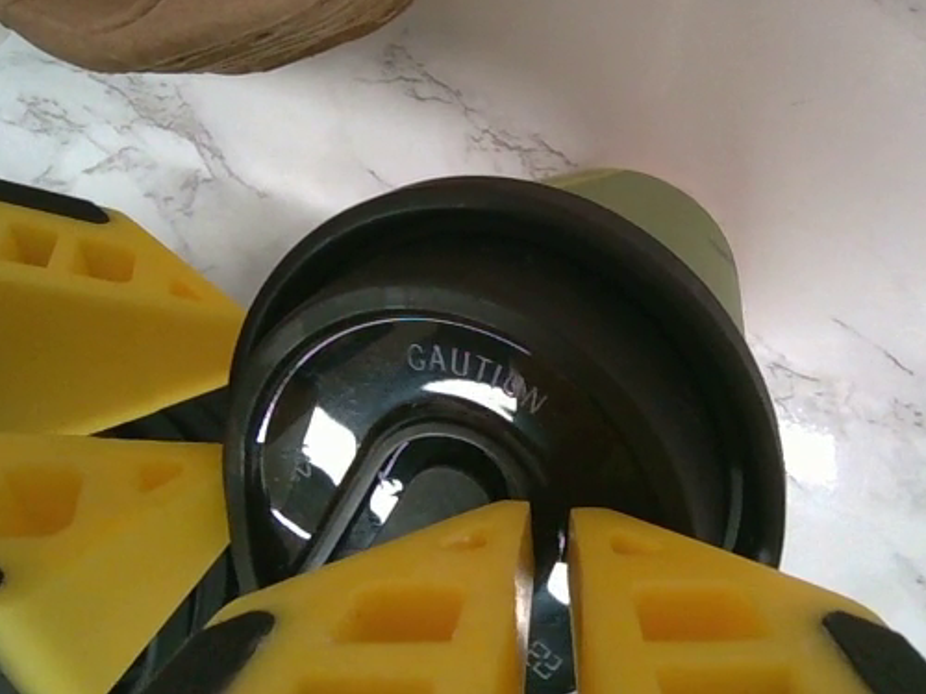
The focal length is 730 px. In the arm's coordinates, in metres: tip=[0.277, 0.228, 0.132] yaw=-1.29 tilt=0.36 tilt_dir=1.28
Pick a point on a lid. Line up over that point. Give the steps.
Lid: at (512, 363)
Going straight down, the gripper lands at: (552, 538)
Error right in the image ≈ -0.006 m
Error up in the image ≈ 0.024 m
Image right, in the arm's axes = (cos(yaw), sin(yaw)) = (cos(-1.29), sin(-1.29)) = (0.277, -0.961)
Image up, in the arm's axes = (-sin(yaw), cos(yaw)) = (0.961, 0.277)
Move = error right * image right + error up * image up = -0.006 * (0.277, -0.961) + 0.024 * (0.961, 0.277) = (0.021, 0.012) m
Target = tip + move = (0.277, 0.228) + (0.021, 0.012) = (0.298, 0.240) m
Distance to move = sqrt(0.021^2 + 0.012^2) = 0.024 m
Lined up already (within 0.02 m)? 0.024 >= 0.02, so no
